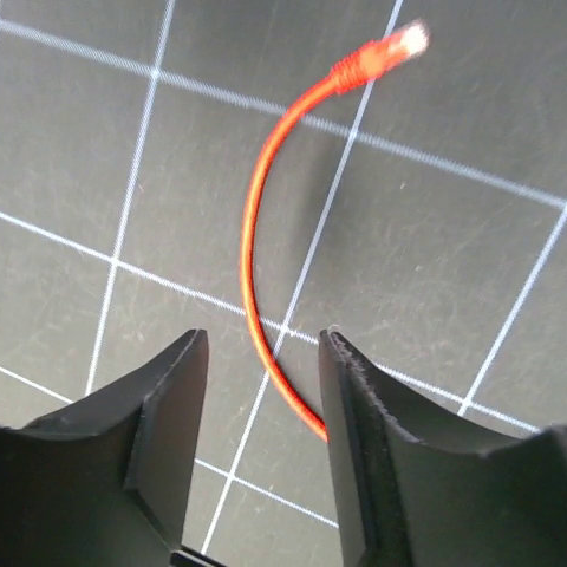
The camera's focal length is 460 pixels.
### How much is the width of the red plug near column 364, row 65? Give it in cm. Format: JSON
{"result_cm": 1.5}

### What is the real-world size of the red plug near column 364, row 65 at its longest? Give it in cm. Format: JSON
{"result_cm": 4.6}

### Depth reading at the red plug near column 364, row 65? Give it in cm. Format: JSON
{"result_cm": 21.3}

